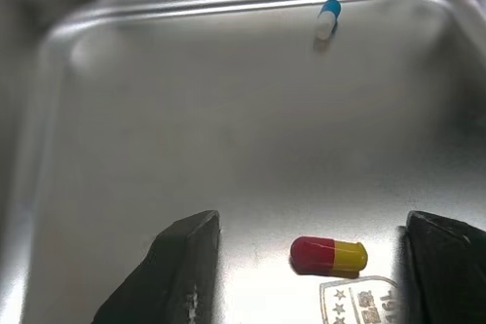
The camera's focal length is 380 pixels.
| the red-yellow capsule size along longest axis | 0.019 meters |
